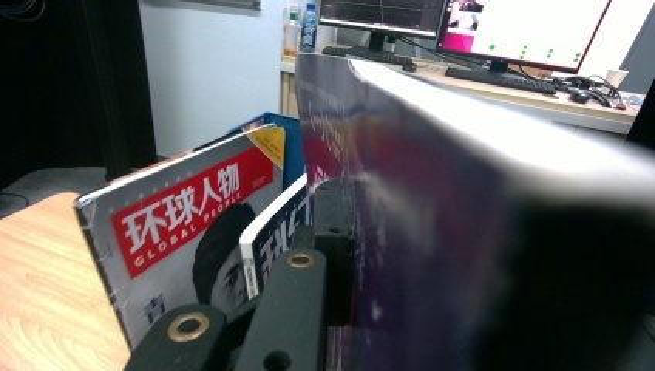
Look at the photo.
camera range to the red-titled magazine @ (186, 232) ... 10.4 in.
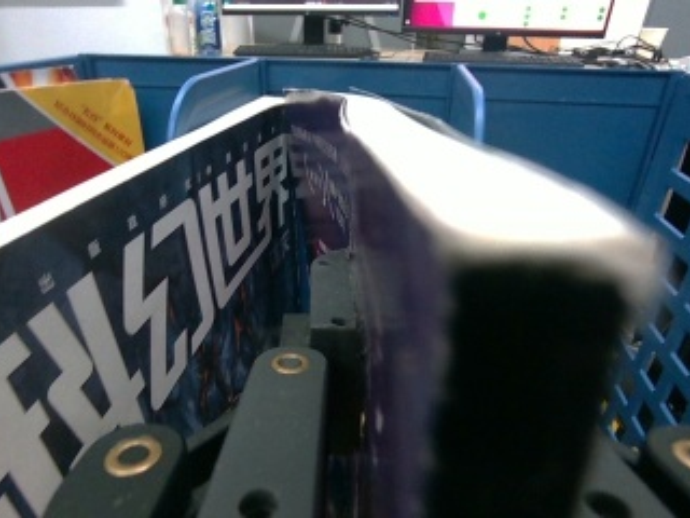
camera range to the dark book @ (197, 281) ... 5.1 in.
